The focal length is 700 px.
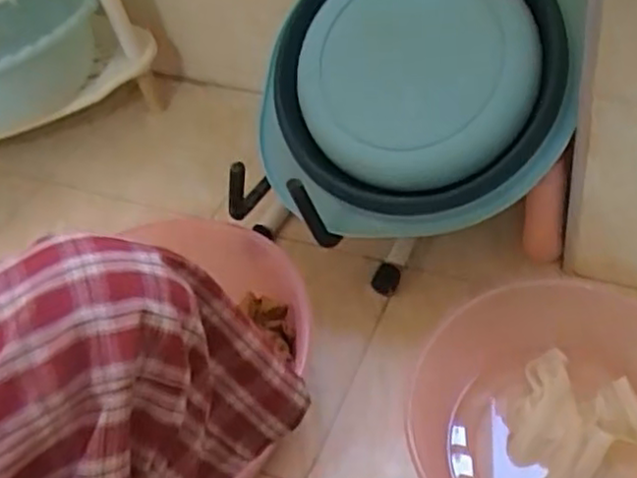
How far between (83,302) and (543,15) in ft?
1.87

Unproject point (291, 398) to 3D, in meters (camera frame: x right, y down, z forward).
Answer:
(-0.018, 0.116, 0.533)

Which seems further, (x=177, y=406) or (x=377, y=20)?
(x=377, y=20)

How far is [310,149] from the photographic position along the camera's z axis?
0.81 m

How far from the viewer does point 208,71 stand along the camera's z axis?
1.24 meters

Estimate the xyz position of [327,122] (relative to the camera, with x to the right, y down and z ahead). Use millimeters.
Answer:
(11, -131, 785)

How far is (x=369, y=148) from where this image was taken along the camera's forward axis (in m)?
0.76

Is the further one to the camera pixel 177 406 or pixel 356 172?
pixel 356 172

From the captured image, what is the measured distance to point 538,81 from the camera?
73.1 cm

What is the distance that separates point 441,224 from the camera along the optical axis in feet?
2.48

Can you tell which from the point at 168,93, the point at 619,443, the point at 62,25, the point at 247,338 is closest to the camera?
the point at 247,338

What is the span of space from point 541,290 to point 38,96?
2.483ft

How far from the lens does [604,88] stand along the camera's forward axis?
65.5 cm

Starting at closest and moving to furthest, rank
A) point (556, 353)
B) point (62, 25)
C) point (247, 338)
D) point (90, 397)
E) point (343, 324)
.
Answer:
1. point (90, 397)
2. point (247, 338)
3. point (556, 353)
4. point (343, 324)
5. point (62, 25)

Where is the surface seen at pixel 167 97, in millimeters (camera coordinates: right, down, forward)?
(-265, -254, 1285)

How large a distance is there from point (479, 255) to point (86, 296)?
59.0 centimetres

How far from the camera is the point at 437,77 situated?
2.494 feet

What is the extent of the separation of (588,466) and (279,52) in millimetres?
579

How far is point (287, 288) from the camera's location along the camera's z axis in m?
0.82

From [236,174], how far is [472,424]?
0.37 m

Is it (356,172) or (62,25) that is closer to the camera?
(356,172)

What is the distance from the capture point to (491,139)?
28.74 inches

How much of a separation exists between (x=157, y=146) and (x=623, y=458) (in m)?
0.87
